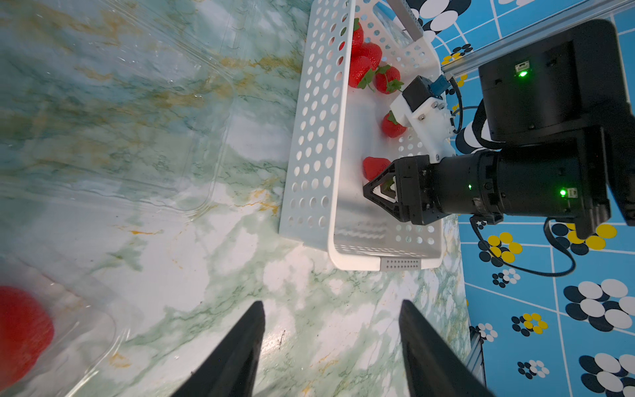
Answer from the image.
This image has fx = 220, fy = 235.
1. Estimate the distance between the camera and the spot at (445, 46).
58.0 centimeters.
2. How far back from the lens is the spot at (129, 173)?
14.5 centimeters.
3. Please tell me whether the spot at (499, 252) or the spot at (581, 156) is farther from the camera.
The spot at (499, 252).
